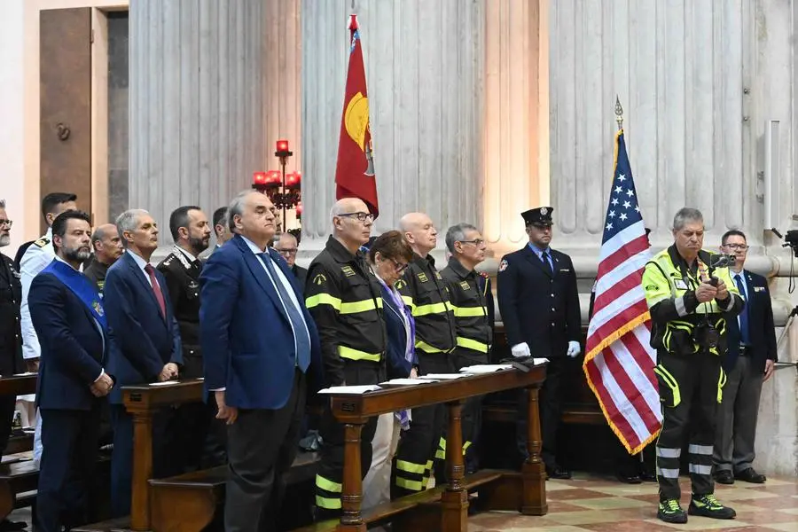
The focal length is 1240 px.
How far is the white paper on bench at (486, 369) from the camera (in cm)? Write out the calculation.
Endpoints: (459, 370), (512, 368)
Actual span ~ 27.6 cm
Span in the image = sqrt((512 - 459)**2 + (370 - 368)**2) = 53 px
Distance from the camera = focal length * actual span / span in the image = 1240 * 27.6 / 53 = 645.7 cm
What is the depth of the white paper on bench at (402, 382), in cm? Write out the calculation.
Endpoints: (381, 382), (430, 381)
Actual span ~ 22.2 cm
Span in the image = sqrt((430 - 381)**2 + (382 - 381)**2) = 49 px
Distance from the camera = focal length * actual span / span in the image = 1240 * 22.2 / 49 = 561.8 cm
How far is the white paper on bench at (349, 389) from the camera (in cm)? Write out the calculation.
Endpoints: (318, 391), (380, 389)
Actual span ~ 25.8 cm
Span in the image = sqrt((380 - 318)**2 + (391 - 389)**2) = 62 px
Distance from the camera = focal length * actual span / span in the image = 1240 * 25.8 / 62 = 516.0 cm
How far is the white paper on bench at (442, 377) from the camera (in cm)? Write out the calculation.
Endpoints: (418, 377), (467, 376)
Actual span ~ 23.2 cm
Span in the image = sqrt((467 - 418)**2 + (377 - 376)**2) = 49 px
Distance from the camera = focal length * actual span / span in the image = 1240 * 23.2 / 49 = 587.1 cm
